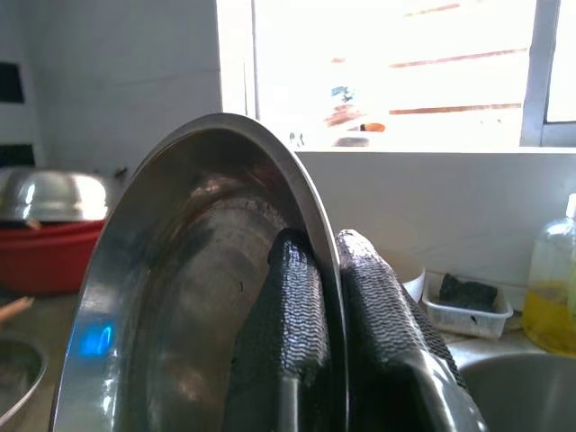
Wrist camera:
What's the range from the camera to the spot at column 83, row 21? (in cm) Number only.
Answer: 79.7
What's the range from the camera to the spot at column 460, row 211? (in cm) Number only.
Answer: 44.2
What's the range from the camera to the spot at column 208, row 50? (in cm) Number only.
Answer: 62.5
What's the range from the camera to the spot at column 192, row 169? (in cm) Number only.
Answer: 17.1
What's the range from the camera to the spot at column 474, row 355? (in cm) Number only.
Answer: 35.3
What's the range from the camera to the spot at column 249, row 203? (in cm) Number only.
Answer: 15.6
